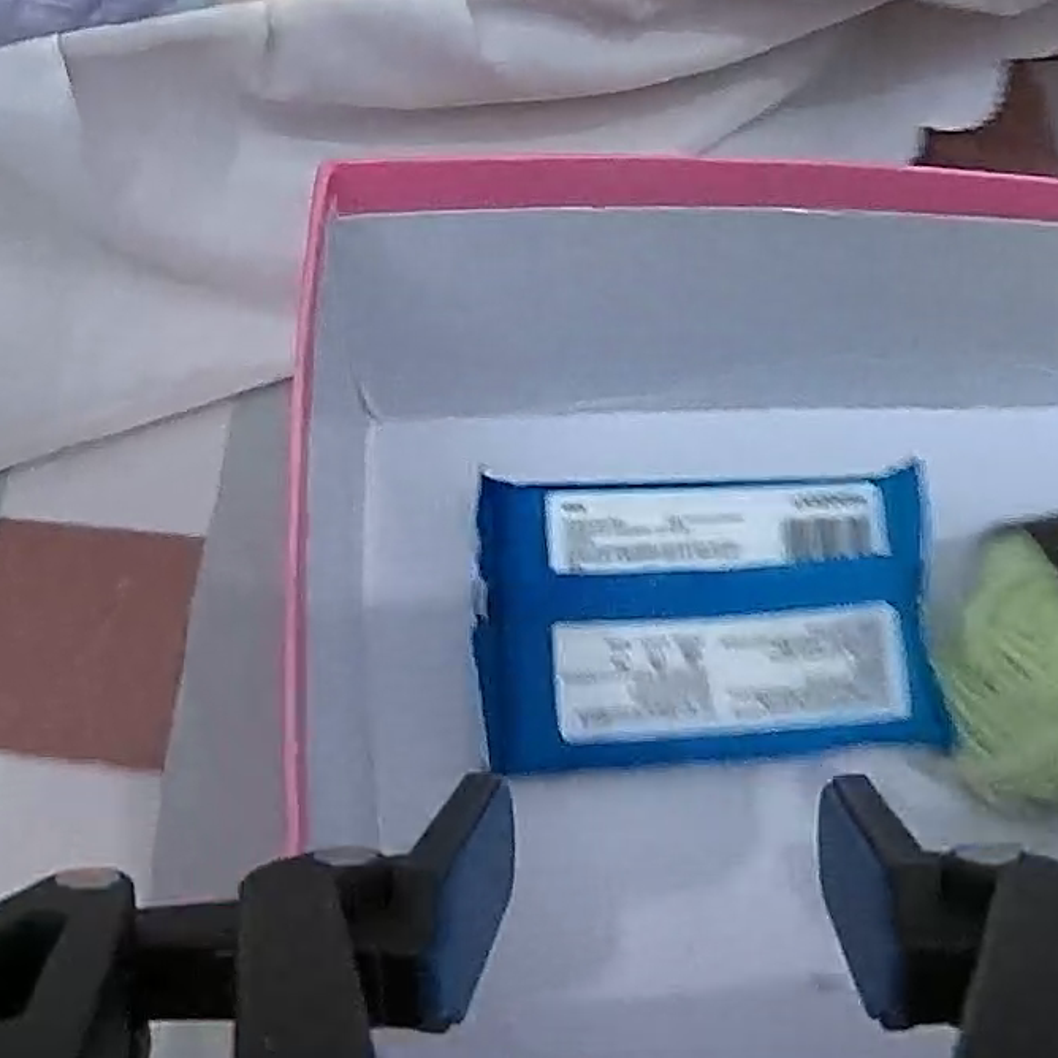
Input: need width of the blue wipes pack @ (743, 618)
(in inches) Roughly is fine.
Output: 3 in
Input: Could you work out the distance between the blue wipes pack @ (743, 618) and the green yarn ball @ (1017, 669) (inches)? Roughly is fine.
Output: 3 in
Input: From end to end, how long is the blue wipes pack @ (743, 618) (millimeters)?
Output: 115 mm
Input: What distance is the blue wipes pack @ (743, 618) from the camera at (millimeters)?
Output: 301 mm
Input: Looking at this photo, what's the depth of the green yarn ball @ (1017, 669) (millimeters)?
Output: 266 mm
